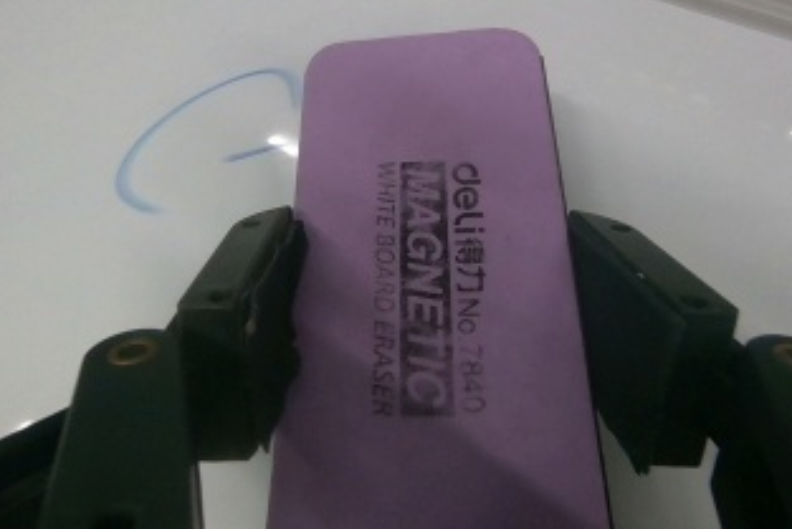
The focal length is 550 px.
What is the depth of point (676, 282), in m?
0.069
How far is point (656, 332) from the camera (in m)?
0.067
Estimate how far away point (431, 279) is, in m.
0.084
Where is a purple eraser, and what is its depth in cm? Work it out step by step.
Location: (439, 434)
Edges: (302, 279), (573, 279)
Size in pixels = 573 − 302 = 271 px
Real size ≈ 4.1 cm
Distance = focal length × real size / size in pixels = 550 × 4.1 / 271 = 8.3 cm
